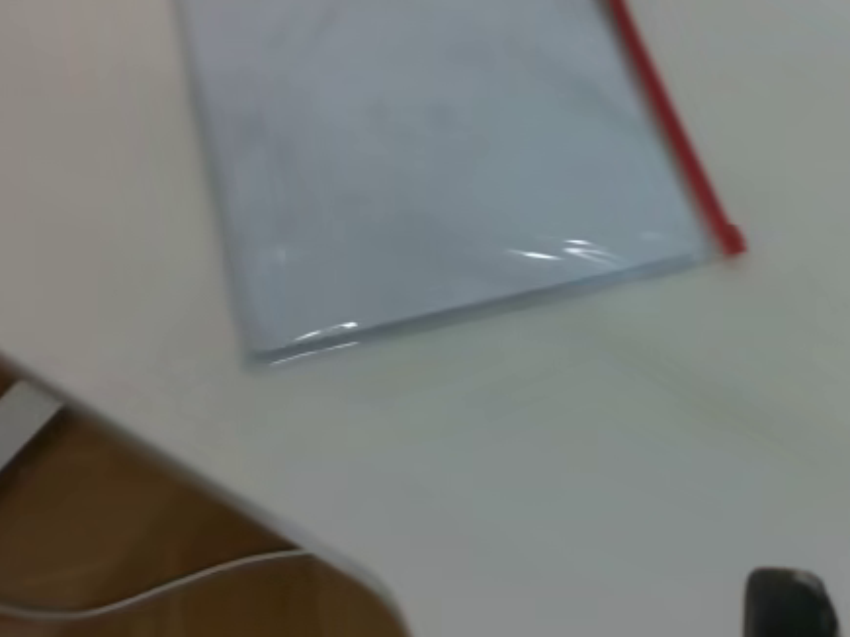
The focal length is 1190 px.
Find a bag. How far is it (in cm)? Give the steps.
Location: (411, 102)
Endpoints: (202, 133), (634, 34)
Span in the image = √((634 − 202)² + (133 − 34)²) = 443 px
Actual span ≈ 23.1 cm
Depth = focal length × actual span / span in the image = 1190 × 23.1 / 443 = 62.1 cm
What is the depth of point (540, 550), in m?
0.489
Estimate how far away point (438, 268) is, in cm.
55.5
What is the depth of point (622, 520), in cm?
49.9
